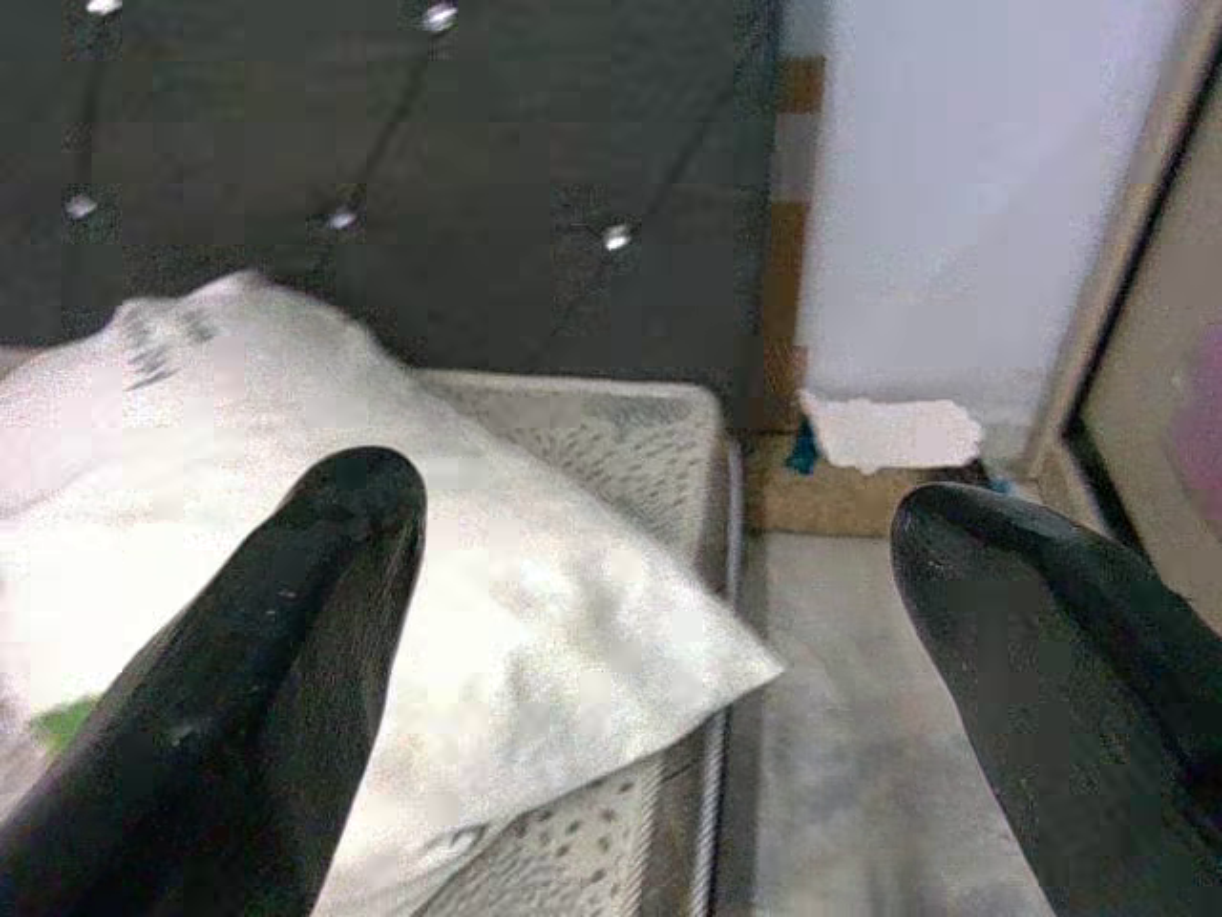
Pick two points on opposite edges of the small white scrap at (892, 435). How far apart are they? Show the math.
Actual size: about 24.0 cm
Edges: (814, 431), (980, 440)
Size in pixels = sqrt((980 - 814)^2 + (440 - 431)^2) = 166 px
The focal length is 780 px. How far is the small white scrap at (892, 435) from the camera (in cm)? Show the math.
Distance from the camera = focal length * actual size / size in pixels = 780 * 24.0 / 166 = 112.8 cm
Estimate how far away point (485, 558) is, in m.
0.417
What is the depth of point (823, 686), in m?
0.968
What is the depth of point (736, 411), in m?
0.832
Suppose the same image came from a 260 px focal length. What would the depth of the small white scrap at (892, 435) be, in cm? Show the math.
Distance from the camera = focal length * actual size / size in pixels = 260 * 24.0 / 166 = 37.6 cm
